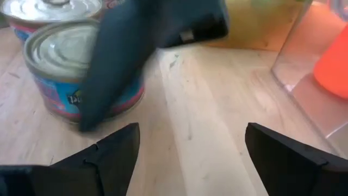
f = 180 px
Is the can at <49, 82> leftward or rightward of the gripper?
left
